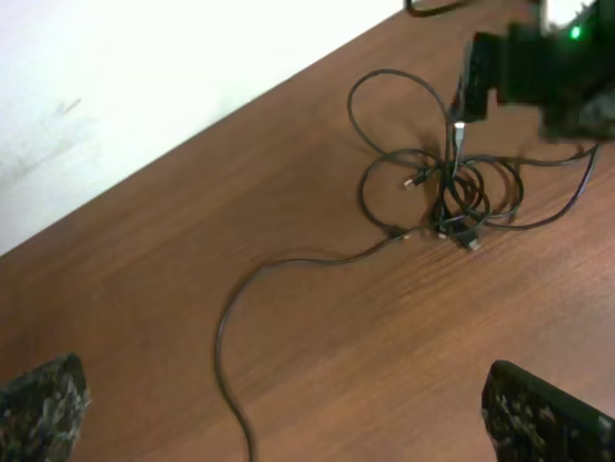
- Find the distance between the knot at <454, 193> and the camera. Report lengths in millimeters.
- 580 mm
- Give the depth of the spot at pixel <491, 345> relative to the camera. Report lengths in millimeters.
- 500 mm
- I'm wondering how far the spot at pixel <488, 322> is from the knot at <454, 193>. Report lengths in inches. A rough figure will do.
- 7 in
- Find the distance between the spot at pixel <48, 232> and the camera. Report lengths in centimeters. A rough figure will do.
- 70 cm
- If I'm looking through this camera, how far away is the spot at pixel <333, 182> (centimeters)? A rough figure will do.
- 62 cm
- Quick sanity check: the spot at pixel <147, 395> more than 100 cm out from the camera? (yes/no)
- no
